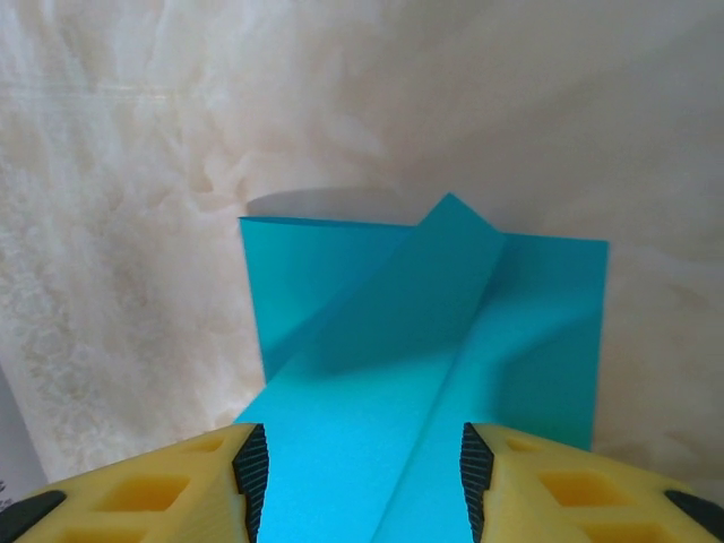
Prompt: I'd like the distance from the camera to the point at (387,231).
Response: About 0.102 m from the camera.

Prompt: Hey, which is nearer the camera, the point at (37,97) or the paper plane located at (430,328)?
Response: Looks like the paper plane located at (430,328).

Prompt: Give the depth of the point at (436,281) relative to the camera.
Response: Its depth is about 0.095 m.

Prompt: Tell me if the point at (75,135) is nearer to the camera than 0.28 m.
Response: Yes

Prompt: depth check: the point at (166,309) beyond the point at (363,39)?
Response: Yes

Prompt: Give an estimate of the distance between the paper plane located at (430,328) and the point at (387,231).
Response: About 0.024 m apart.

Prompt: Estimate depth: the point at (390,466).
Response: Its depth is about 0.116 m.

